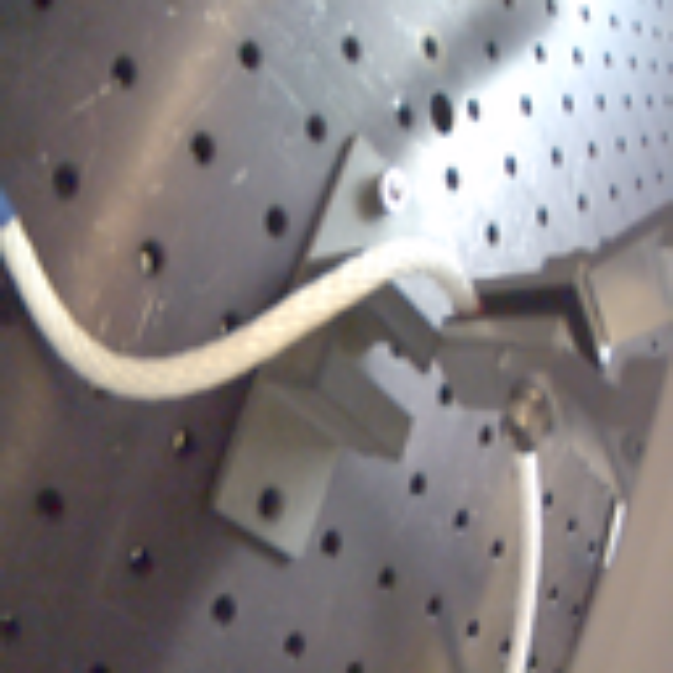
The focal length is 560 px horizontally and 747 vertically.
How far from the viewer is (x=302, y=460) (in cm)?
13.9

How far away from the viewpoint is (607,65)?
0.808 feet

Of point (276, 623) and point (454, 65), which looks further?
point (454, 65)

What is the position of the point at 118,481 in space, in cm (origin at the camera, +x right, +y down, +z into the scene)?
(-4.9, 2.3, 11.4)

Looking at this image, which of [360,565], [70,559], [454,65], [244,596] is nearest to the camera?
[70,559]

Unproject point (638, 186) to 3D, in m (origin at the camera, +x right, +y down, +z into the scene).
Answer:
(0.161, -0.063, 0.267)

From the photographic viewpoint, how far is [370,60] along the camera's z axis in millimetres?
155

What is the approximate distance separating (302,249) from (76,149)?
0.060 meters

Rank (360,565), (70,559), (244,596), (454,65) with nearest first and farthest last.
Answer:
(70,559), (244,596), (360,565), (454,65)

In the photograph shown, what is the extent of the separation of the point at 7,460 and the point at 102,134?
5.7 centimetres

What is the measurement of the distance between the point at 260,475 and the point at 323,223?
0.166 feet

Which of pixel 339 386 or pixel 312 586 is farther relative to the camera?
pixel 312 586

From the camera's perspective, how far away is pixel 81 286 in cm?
10.9

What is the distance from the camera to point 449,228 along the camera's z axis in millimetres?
174

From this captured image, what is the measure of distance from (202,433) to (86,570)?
0.119 ft

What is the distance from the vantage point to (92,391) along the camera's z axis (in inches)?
4.39

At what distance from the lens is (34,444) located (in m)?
0.103

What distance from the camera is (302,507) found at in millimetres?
139

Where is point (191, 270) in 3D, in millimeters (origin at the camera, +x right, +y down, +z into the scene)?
(-35, -12, 124)

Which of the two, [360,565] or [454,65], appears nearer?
[360,565]

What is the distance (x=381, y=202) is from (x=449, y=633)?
111 mm

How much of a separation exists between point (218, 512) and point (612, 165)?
0.726 ft

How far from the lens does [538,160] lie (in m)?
0.204
